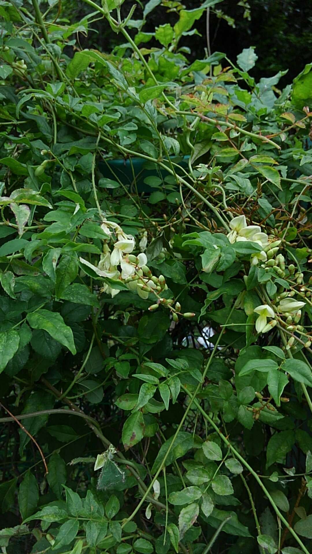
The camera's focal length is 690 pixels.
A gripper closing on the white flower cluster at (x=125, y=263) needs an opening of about 6.9 centimetres.
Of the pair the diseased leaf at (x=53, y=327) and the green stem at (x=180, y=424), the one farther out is the green stem.
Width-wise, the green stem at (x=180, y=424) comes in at 0.3 centimetres.
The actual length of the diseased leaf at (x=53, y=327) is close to 5.6 centimetres.
